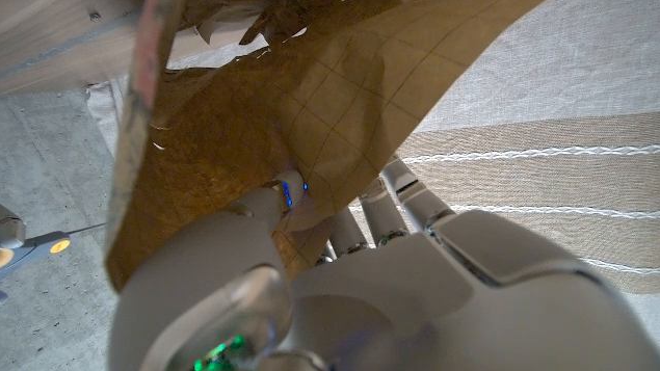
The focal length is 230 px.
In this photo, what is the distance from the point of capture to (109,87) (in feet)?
2.239

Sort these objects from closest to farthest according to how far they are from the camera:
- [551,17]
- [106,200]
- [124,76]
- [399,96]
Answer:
[399,96] < [551,17] < [124,76] < [106,200]

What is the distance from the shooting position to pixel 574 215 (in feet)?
1.466

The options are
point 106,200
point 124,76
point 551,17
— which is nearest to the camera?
point 551,17

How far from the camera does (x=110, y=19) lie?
271 mm

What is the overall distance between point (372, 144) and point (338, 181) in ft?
0.083

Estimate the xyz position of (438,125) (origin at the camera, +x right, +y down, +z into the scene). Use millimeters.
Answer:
(213, -109, 464)

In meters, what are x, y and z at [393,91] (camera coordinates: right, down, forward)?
(0.030, -0.040, 0.110)

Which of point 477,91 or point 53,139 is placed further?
point 53,139

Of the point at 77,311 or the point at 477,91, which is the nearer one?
the point at 477,91

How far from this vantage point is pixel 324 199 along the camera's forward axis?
0.128 metres

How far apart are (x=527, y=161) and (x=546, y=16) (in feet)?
0.701

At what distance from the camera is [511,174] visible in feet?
1.493

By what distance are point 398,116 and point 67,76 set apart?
757mm

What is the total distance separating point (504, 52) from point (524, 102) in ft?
0.282

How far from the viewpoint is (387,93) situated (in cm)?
11.2

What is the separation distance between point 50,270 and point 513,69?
1200mm

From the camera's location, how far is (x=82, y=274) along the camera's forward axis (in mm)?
703

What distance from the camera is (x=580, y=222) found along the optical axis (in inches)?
17.62

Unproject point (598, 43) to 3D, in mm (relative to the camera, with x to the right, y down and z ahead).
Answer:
(400, -195, 359)

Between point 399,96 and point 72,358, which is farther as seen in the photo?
point 72,358

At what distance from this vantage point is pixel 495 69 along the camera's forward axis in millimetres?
407

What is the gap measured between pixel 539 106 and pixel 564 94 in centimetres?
3.3
